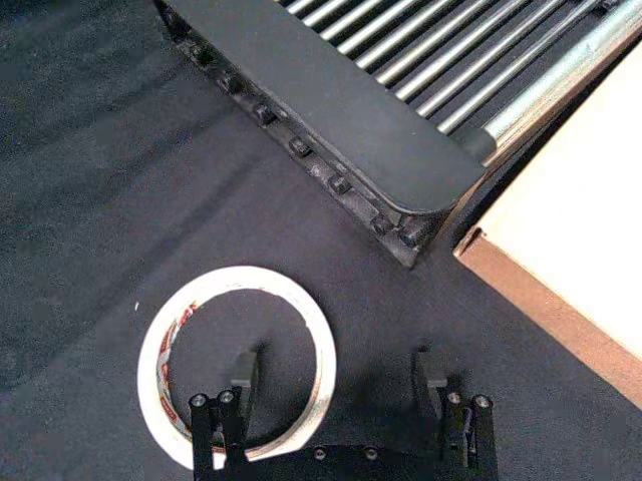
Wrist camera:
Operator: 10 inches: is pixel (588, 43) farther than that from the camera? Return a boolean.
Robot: false
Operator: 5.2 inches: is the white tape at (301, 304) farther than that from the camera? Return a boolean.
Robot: true
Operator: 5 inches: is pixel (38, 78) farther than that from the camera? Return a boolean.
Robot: true
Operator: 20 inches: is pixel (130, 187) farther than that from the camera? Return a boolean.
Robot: false
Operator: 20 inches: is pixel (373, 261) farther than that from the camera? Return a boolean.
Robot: false
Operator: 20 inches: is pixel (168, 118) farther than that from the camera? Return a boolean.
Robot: false
